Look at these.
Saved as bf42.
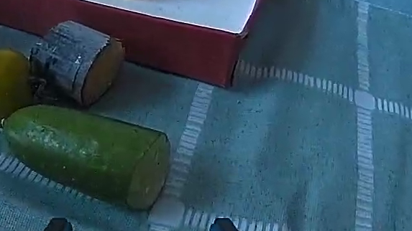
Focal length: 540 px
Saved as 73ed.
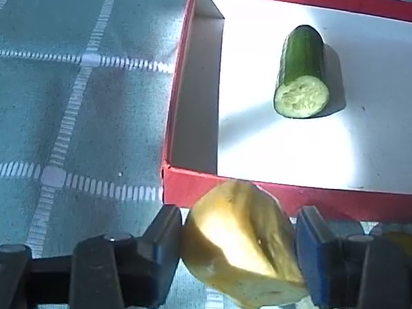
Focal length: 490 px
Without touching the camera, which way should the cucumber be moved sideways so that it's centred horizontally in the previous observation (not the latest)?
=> right
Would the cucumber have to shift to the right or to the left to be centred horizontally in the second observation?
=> left
